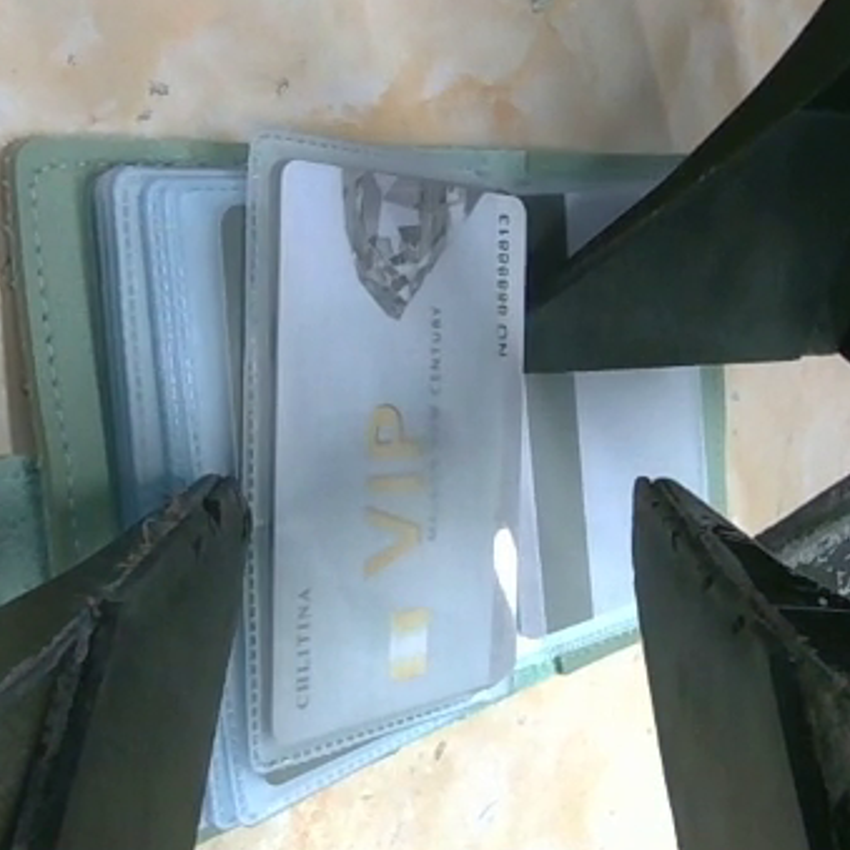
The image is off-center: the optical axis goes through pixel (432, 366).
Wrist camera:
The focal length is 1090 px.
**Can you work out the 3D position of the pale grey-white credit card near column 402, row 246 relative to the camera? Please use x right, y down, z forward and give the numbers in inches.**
(-0.2, -0.7, 6.8)

